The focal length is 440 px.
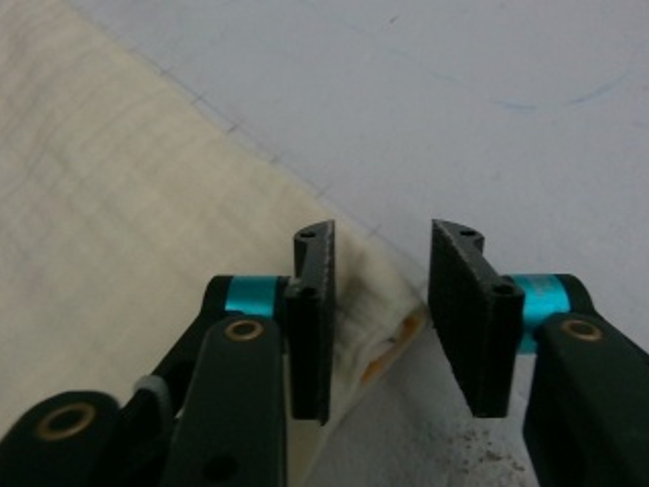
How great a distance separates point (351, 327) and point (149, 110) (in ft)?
0.328

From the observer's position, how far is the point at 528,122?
0.438 ft

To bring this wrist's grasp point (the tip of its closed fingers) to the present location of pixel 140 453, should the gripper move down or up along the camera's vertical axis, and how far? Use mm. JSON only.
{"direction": "down", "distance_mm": 20}

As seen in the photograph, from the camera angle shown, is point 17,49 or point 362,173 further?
point 17,49

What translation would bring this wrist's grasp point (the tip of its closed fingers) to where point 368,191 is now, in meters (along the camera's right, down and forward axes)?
(0.000, -0.021, 0.014)

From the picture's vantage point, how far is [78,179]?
13.4cm

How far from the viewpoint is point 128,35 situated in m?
0.169

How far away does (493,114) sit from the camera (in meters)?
0.136

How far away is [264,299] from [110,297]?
6.1 centimetres

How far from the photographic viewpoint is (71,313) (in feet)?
0.379

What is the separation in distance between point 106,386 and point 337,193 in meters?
0.074

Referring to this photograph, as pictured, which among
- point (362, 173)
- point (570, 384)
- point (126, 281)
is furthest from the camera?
point (362, 173)

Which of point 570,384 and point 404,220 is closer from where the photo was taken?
point 570,384

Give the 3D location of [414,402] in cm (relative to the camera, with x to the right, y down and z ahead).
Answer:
(2.1, 3.6, 9.9)

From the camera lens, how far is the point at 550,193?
4.77 inches

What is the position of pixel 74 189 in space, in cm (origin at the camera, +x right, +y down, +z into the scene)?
(-7.4, -1.6, 13.2)

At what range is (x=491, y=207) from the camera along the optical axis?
0.396 feet

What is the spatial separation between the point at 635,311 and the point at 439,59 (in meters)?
0.098

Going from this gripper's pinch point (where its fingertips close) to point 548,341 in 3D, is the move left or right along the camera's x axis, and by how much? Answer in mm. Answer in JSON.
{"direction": "right", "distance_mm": 21}

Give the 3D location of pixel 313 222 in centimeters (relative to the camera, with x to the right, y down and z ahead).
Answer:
(-0.2, -0.5, 10.4)

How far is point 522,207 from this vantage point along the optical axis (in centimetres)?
12.0

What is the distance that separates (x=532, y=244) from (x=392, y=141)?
5.1 cm

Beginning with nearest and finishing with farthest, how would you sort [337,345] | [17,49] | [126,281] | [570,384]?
[570,384] → [337,345] → [126,281] → [17,49]

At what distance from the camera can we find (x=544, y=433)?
0.064 m

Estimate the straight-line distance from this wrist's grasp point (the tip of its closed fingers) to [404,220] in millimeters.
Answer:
19

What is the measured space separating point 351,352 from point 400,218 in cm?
4.9

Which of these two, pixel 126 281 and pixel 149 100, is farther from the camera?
pixel 149 100
